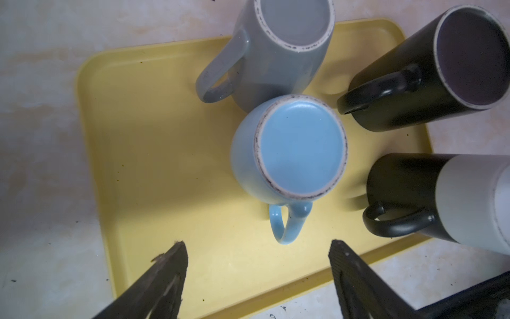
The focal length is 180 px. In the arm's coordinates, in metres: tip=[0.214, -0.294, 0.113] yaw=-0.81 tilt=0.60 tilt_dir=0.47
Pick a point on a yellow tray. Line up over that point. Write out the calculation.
Yellow tray: at (170, 195)
Where the gripper would land: (239, 212)
Error right in the image ~ -0.070 m
Error up in the image ~ 0.019 m
Image right, in the arm's axes = (cos(yaw), sin(yaw)) = (cos(-0.81), sin(-0.81)) = (0.689, -0.724)
Image up, in the arm's axes = (-sin(yaw), cos(yaw)) = (0.724, 0.689)
Move = error right * image right + error up * image up = -0.070 * (0.689, -0.724) + 0.019 * (0.724, 0.689) = (-0.034, 0.064) m
Goal = tip + move = (0.214, -0.294) + (-0.034, 0.064) = (0.180, -0.230) m
Length of the move = sqrt((-0.034)**2 + 0.064**2) = 0.072 m
Lined up already (within 0.02 m)? 0.072 >= 0.02, so no
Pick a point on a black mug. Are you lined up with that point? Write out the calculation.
Black mug: at (443, 75)
Where the gripper would land: (239, 212)
Error right in the image ~ 0.142 m
Error up in the image ~ 0.106 m
Image right, in the arm's axes = (cos(yaw), sin(yaw)) = (cos(-0.81), sin(-0.81)) = (0.689, -0.724)
Image up, in the arm's axes = (-sin(yaw), cos(yaw)) = (0.724, 0.689)
Move = error right * image right + error up * image up = 0.142 * (0.689, -0.724) + 0.106 * (0.724, 0.689) = (0.175, -0.030) m
Goal = tip + move = (0.214, -0.294) + (0.175, -0.030) = (0.389, -0.324) m
Length of the move = sqrt(0.175**2 + (-0.030)**2) = 0.178 m
Lined up (within 0.02 m)? 0.178 >= 0.02, so no
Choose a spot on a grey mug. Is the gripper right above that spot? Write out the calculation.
Grey mug: at (271, 57)
Where the gripper would land: (239, 212)
Error right in the image ~ 0.011 m
Error up in the image ~ 0.109 m
Image right, in the arm's axes = (cos(yaw), sin(yaw)) = (cos(-0.81), sin(-0.81)) = (0.689, -0.724)
Image up, in the arm's axes = (-sin(yaw), cos(yaw)) = (0.724, 0.689)
Move = error right * image right + error up * image up = 0.011 * (0.689, -0.724) + 0.109 * (0.724, 0.689) = (0.086, 0.067) m
Goal = tip + move = (0.214, -0.294) + (0.086, 0.067) = (0.300, -0.227) m
Length of the move = sqrt(0.086**2 + 0.067**2) = 0.109 m
Lined up (within 0.02 m)? 0.109 >= 0.02, so no
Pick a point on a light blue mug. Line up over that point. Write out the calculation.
Light blue mug: at (289, 143)
Where the gripper would land: (239, 212)
Error right in the image ~ 0.019 m
Error up in the image ~ 0.056 m
Image right, in the arm's axes = (cos(yaw), sin(yaw)) = (cos(-0.81), sin(-0.81)) = (0.689, -0.724)
Image up, in the arm's axes = (-sin(yaw), cos(yaw)) = (0.724, 0.689)
Move = error right * image right + error up * image up = 0.019 * (0.689, -0.724) + 0.056 * (0.724, 0.689) = (0.054, 0.025) m
Goal = tip + move = (0.214, -0.294) + (0.054, 0.025) = (0.268, -0.269) m
Length of the move = sqrt(0.054**2 + 0.025**2) = 0.060 m
Lined up already (within 0.02 m)? 0.060 >= 0.02, so no
